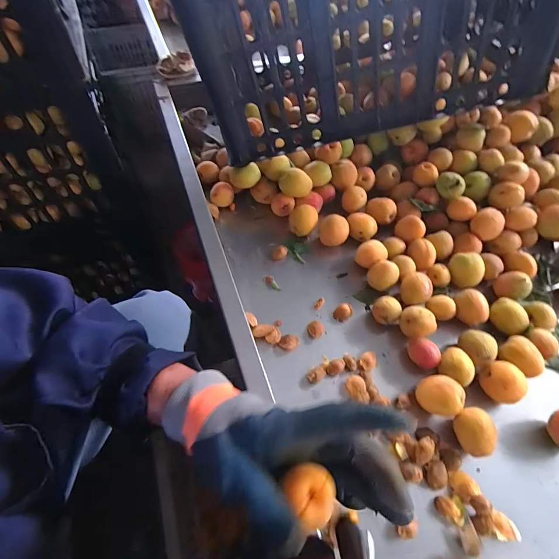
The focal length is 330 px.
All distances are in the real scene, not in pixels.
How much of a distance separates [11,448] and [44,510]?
52.0 centimetres

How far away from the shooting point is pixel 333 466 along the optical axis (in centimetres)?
24.3

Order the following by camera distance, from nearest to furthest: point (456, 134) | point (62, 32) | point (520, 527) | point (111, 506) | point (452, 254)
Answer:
point (520, 527)
point (62, 32)
point (452, 254)
point (456, 134)
point (111, 506)

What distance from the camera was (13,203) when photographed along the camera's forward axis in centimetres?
57.3

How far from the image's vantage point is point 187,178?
0.512 m

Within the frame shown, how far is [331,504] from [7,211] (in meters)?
0.667

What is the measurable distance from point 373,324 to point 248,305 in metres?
0.189

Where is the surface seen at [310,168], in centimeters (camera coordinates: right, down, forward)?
(5.4, -19.1, 56.3)

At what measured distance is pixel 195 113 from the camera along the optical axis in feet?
2.031

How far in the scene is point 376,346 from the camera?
1.493 feet

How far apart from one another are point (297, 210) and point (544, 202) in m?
0.430

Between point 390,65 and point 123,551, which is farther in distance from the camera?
point 123,551

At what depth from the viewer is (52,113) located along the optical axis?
482mm

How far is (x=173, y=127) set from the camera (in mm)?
561

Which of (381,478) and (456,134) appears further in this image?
(456,134)

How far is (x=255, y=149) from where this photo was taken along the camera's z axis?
50.5 cm

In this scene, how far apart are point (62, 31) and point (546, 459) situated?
2.589 feet

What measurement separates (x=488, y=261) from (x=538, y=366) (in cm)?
17.2

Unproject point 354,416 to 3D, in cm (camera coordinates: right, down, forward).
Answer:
(5.1, 9.3, 22.2)

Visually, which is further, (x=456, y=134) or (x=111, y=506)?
(x=111, y=506)

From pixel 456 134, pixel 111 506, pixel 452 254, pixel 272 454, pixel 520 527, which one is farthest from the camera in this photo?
pixel 111 506

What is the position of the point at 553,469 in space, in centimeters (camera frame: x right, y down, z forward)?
(32.6, 22.6, 39.0)

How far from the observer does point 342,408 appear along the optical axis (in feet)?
0.741
